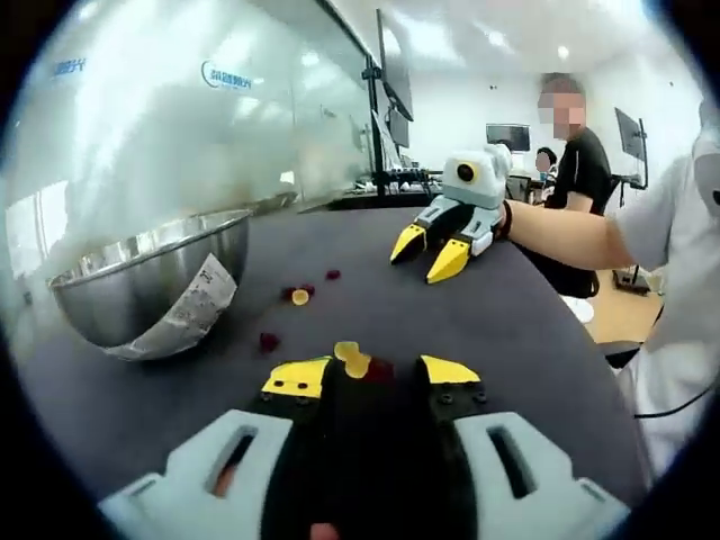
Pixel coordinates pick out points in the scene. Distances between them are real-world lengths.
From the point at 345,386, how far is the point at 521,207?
34.7 cm

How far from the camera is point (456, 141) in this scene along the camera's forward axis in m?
3.05

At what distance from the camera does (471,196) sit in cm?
26.6

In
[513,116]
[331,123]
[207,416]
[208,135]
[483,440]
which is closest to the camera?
[483,440]

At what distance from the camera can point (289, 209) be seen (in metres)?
1.06

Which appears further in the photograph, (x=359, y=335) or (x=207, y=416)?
(x=359, y=335)

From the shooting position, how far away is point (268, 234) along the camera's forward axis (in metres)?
0.54

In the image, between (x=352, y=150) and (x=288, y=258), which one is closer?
(x=288, y=258)

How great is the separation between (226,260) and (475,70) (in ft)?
13.59

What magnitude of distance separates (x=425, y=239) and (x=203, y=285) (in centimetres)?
23.1

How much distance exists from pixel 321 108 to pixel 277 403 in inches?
59.03

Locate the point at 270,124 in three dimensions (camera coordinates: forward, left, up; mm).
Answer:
(809, 403, 570)

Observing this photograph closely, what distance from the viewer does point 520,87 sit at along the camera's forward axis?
7.727 feet

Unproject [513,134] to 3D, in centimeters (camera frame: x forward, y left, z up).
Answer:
(229.9, -187.1, 163.0)

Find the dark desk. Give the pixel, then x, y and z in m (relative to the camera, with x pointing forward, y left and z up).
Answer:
[518,338], at (0.131, -0.101, -0.051)

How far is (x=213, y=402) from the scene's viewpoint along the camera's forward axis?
0.10m

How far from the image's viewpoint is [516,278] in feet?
0.70

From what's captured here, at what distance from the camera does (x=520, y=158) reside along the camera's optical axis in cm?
239.5

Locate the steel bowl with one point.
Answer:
(145,287)
